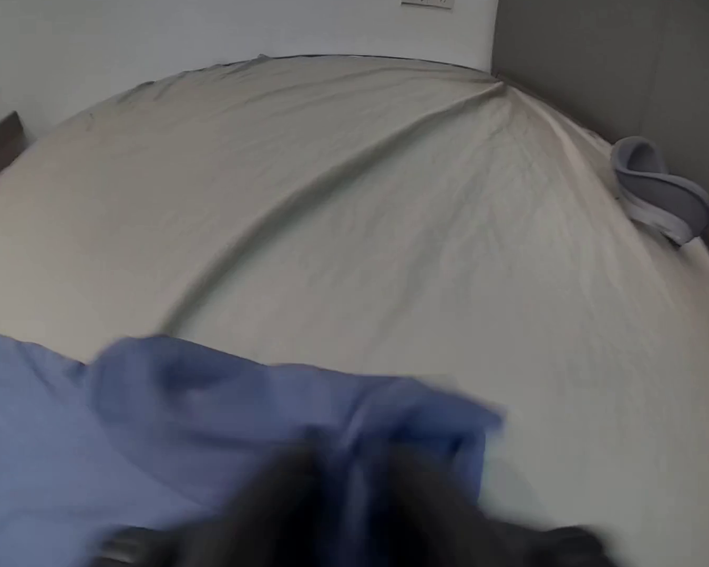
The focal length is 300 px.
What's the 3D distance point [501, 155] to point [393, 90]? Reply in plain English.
Roughly 27.0 centimetres in a straight line.
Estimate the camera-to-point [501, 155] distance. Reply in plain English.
27.9 centimetres.
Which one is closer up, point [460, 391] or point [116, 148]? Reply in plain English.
It looks like point [460, 391] is nearer.
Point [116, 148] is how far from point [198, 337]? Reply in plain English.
~43.8 centimetres
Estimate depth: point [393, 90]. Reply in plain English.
44.4 centimetres from the camera.
